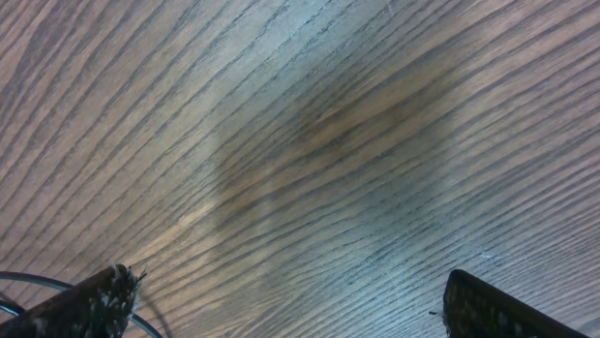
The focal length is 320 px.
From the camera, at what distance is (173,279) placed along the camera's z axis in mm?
185

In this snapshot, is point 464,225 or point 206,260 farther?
point 206,260

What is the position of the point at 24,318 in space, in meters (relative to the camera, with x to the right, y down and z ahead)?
(-0.054, 0.029, 0.060)

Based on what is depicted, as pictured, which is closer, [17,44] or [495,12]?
[495,12]

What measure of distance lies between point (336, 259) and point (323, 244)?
1.1 centimetres

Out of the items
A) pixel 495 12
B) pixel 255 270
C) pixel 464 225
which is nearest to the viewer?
pixel 495 12

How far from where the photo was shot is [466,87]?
5.44 inches

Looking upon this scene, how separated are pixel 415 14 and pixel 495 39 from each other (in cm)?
3.5

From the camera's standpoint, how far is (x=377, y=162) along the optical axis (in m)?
0.152

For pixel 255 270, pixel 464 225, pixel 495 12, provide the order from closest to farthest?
pixel 495 12 → pixel 464 225 → pixel 255 270

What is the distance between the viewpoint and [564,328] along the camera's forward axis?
0.064m

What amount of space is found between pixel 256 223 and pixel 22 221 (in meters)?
0.147

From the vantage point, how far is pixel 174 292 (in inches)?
7.38

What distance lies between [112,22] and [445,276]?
209mm

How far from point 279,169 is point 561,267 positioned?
14.8 centimetres

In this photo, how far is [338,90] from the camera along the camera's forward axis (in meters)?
0.145

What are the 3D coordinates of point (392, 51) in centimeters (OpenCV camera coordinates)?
(4.0, -5.1, 13.8)

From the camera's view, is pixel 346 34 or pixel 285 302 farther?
pixel 285 302

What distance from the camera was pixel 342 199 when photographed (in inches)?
6.26

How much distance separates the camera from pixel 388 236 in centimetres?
16.2

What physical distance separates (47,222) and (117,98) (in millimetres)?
93

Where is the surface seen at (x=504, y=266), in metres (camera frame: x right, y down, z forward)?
(0.103, 0.049, 0.159)

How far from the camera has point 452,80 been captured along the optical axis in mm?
138
